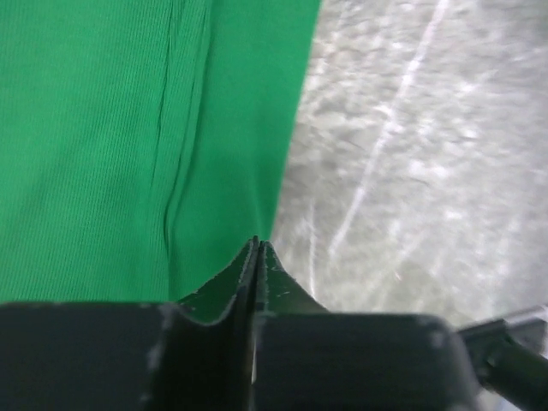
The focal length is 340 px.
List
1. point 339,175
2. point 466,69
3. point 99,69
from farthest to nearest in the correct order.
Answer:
point 466,69
point 339,175
point 99,69

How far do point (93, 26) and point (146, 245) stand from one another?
0.396 feet

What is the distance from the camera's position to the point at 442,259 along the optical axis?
0.33 meters

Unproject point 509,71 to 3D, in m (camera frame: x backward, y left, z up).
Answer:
(-0.313, -0.223, 0.129)

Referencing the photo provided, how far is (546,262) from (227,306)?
0.49 meters

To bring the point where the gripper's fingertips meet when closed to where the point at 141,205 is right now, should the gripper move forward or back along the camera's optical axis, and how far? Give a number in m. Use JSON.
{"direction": "forward", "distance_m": 0.047}

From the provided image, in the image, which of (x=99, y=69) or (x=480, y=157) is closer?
(x=99, y=69)

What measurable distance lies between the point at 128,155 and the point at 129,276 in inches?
2.83

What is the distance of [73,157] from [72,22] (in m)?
0.07

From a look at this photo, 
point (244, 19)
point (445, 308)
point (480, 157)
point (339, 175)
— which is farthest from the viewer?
point (445, 308)

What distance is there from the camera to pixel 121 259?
19.7 cm

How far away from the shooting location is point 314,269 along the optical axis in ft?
0.87

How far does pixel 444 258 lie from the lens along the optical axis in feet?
1.08

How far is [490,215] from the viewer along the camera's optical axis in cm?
34.6

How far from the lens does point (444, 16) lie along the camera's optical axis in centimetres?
26.8

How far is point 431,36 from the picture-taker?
26.6 cm

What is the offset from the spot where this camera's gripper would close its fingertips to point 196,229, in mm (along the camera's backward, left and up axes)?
(-63, 42, 4)

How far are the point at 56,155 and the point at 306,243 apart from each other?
172 mm

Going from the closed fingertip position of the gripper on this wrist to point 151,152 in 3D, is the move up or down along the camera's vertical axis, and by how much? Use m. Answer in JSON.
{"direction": "up", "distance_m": 0.049}

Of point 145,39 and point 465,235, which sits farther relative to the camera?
point 465,235

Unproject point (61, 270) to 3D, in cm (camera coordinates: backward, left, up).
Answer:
(-18.6, 11.8, -3.5)

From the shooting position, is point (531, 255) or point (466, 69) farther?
point (531, 255)

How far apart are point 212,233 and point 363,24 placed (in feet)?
0.60

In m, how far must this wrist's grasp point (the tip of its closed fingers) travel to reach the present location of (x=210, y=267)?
0.08

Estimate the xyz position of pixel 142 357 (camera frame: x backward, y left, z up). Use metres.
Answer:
(-0.031, 0.012, -0.014)

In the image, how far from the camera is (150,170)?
194 mm

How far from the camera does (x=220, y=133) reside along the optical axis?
20.8cm
